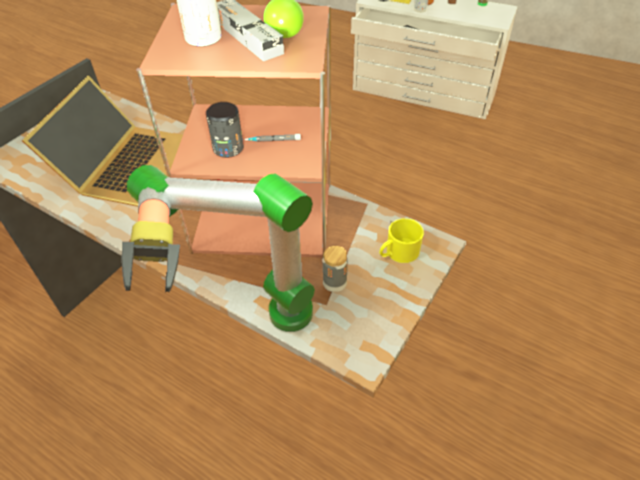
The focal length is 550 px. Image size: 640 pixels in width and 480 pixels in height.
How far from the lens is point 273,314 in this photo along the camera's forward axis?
4.172ft

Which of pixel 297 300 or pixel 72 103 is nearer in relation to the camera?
pixel 297 300

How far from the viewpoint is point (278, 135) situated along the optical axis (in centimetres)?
131.0

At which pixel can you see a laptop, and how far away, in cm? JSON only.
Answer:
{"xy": [97, 144], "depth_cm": 167.2}

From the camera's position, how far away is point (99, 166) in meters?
1.66

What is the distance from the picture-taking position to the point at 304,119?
54.16 inches

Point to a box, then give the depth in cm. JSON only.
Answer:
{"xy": [250, 30], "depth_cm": 106.3}

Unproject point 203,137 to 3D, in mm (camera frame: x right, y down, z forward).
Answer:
(-284, -250, 1332)

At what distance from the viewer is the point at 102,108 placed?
1.71 metres

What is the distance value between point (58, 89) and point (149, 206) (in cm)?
108.8

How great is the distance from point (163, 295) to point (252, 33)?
5.143ft

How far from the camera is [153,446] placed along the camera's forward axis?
6.346ft

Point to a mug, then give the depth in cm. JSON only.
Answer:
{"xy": [406, 235], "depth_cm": 145.9}

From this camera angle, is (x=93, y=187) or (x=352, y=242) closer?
(x=352, y=242)

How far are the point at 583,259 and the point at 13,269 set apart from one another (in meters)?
2.59

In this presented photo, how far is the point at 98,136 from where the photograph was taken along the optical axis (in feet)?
5.51

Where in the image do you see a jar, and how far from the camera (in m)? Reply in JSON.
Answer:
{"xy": [335, 268], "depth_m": 1.284}

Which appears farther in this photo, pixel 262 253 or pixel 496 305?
pixel 496 305

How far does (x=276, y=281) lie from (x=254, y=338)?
43.22 inches

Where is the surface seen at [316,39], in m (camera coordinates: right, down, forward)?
(-0.007, -0.409, 1.115)

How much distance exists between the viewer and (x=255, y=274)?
4.581 ft
